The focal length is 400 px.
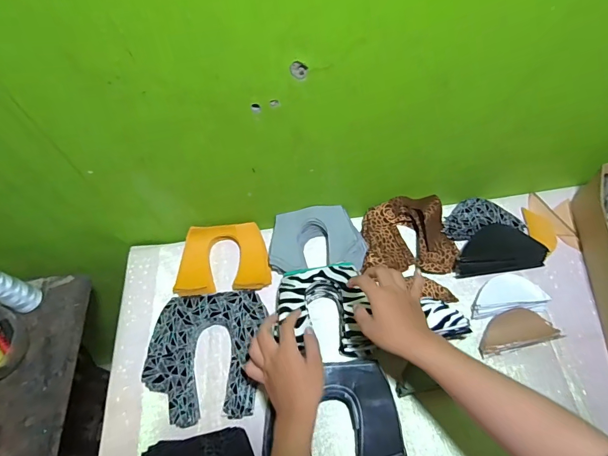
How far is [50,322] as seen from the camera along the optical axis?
71.8cm

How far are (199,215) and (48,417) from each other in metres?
0.380

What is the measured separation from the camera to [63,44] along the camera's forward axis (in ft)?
1.400

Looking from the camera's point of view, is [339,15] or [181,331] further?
[181,331]

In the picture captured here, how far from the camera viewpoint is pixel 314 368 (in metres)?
0.502

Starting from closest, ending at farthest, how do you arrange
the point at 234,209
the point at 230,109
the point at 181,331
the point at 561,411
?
the point at 561,411, the point at 230,109, the point at 181,331, the point at 234,209

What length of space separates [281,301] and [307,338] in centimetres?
11.0

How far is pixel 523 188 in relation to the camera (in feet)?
2.374

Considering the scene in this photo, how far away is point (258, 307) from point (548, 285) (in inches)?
18.81

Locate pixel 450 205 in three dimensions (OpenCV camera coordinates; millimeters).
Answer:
(274, -42, 726)

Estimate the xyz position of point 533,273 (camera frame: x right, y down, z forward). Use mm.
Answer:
(390, 77, 652)

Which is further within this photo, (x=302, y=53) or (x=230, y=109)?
(x=230, y=109)

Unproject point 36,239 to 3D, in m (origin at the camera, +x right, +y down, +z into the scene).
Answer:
(-0.463, 0.020, 0.735)

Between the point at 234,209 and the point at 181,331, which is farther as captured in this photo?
the point at 234,209

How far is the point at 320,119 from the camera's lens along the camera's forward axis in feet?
1.764

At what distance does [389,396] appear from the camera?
55.5 cm

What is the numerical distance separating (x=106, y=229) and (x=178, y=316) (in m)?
0.216

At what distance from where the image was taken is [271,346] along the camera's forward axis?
52.1 centimetres

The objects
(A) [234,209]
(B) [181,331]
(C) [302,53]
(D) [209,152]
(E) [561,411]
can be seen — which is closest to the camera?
(E) [561,411]

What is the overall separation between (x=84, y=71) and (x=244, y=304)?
0.385 metres

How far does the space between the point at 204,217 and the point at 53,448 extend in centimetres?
41.0

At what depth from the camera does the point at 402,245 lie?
0.688 metres

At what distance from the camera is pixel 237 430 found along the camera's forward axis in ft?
1.882
